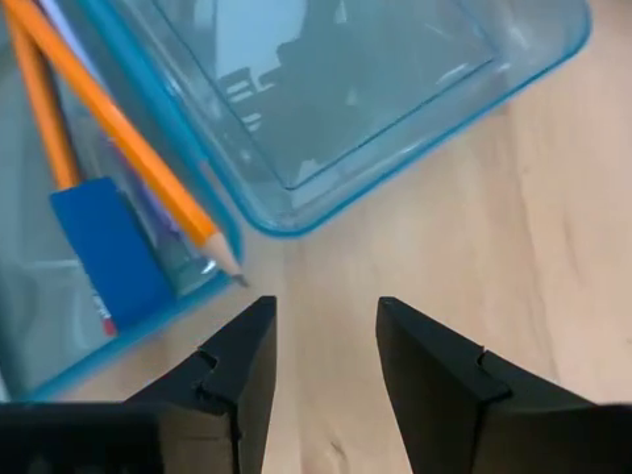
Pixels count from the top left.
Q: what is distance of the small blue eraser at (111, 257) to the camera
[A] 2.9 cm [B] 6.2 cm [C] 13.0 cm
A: C
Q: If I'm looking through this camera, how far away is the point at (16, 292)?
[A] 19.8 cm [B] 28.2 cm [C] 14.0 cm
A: C
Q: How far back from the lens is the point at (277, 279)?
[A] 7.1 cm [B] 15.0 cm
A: B
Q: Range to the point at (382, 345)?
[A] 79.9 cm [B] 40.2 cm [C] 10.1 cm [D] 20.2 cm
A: C
